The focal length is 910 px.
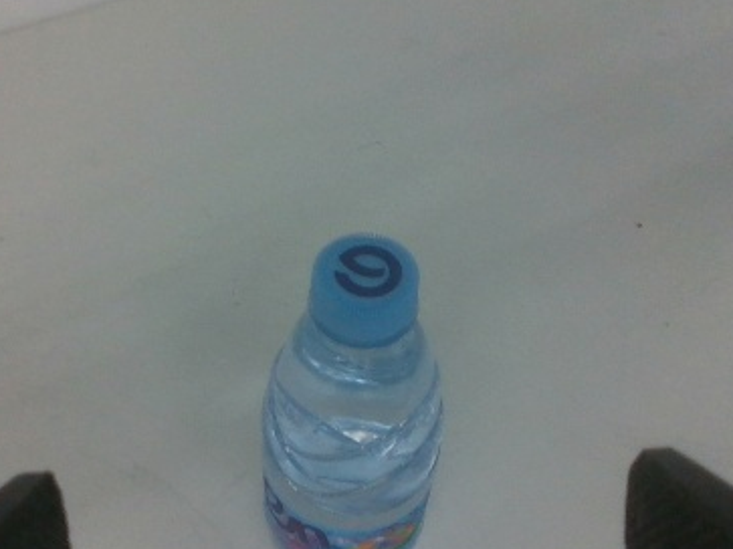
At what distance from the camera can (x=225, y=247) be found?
0.49 meters

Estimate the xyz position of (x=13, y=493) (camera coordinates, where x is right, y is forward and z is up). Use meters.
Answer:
(-0.041, 0.105, -0.026)

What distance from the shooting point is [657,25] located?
63.0 centimetres

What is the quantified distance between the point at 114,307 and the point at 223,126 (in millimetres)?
151

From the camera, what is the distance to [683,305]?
46.6 cm

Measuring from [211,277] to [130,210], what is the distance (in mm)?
71

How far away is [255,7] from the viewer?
644mm

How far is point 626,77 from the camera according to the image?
590 mm

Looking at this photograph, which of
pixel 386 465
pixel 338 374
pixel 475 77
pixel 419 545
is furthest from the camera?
pixel 475 77

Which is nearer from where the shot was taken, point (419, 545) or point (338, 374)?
point (338, 374)

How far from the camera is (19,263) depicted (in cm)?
47.8

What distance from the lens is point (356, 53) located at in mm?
608

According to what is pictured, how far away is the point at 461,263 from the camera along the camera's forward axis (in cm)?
48.3

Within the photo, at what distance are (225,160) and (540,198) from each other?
183mm

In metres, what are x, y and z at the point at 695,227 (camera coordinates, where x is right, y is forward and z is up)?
(0.177, 0.502, 0.025)

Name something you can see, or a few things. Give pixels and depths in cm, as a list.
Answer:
- bottle (358,424): 29.8 cm

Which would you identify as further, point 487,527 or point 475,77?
point 475,77

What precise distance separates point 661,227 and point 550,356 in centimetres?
11.2
